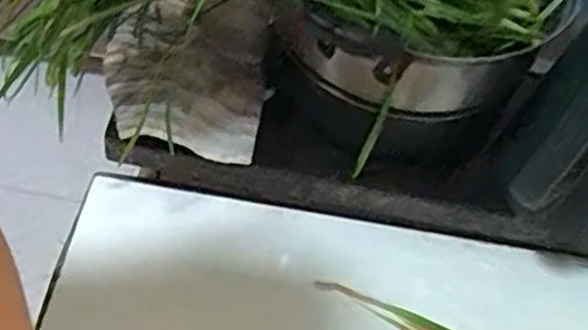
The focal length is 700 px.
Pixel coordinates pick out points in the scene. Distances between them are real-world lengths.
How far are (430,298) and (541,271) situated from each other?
4.58 inches

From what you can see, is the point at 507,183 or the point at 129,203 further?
the point at 129,203

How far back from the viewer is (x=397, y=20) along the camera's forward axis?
1.819ft

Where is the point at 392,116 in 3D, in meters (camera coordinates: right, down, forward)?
(0.078, -0.039, 0.606)

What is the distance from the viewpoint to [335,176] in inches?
25.40

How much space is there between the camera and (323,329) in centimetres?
60.7

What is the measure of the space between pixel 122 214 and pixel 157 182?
0.052 metres

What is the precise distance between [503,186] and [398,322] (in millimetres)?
143

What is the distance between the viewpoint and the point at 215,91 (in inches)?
26.59

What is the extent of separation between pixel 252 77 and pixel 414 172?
180mm

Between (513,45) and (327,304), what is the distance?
0.261 meters

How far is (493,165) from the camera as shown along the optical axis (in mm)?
612

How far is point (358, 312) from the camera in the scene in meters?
0.620

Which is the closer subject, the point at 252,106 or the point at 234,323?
the point at 234,323

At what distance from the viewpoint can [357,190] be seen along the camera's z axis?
0.647 m

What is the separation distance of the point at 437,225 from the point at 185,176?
24.3 centimetres

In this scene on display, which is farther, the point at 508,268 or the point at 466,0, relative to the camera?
the point at 508,268

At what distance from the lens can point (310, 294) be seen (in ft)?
2.057

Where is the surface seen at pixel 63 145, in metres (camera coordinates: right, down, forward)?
(-0.232, -0.020, 0.683)

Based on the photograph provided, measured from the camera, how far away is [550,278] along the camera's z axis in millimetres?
669

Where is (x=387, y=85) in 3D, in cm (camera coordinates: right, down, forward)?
(7.2, -6.2, 58.7)
